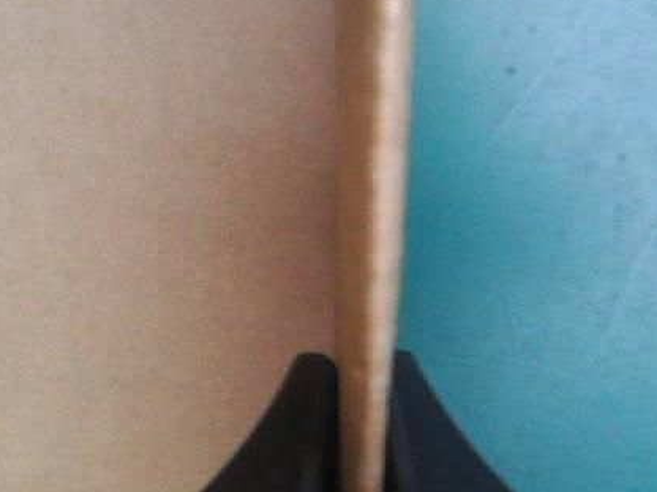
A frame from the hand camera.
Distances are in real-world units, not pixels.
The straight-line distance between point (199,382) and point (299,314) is 3.0 centimeters.
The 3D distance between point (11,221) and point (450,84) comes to 10.5 centimeters.
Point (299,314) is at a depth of 18.4 centimeters.
